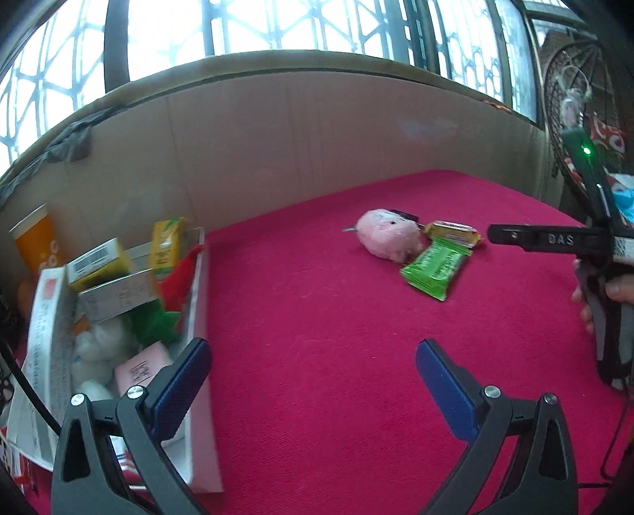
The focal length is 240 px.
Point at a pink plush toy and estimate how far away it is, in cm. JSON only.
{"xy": [390, 237], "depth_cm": 24.0}
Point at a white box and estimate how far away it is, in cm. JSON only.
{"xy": [192, 454], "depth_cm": 8.2}
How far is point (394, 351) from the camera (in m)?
0.169
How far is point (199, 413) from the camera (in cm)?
11.6
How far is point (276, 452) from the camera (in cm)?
11.7
